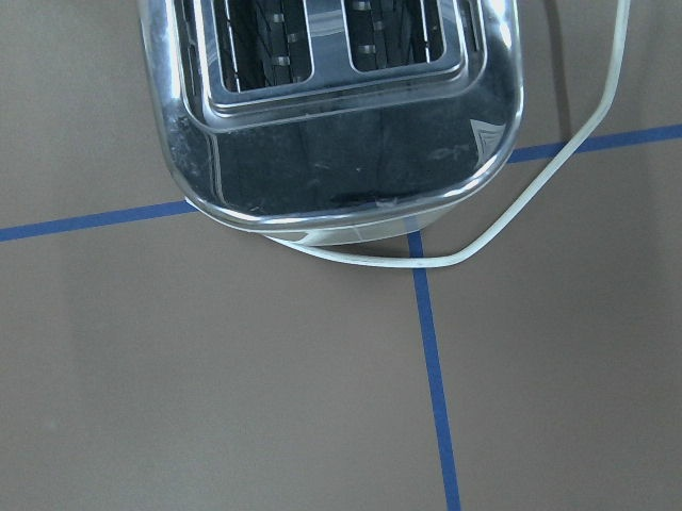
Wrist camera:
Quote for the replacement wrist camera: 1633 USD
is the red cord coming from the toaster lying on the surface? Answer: The cord is lying on the surface, but it's white, not red.
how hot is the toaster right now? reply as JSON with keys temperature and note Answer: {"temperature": null, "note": "can't tell temperature from a photo"}
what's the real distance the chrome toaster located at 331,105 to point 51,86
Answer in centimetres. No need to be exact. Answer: I'd say 32 cm.
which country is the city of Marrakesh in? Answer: Marrakesh is in Morocco.
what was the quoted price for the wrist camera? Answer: 1633 USD
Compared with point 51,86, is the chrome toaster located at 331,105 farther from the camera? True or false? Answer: False.
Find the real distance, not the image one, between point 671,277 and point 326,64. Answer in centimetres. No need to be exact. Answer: About 31 cm apart.
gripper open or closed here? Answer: I can't tell, since no gripper fingers are visible in the photo.
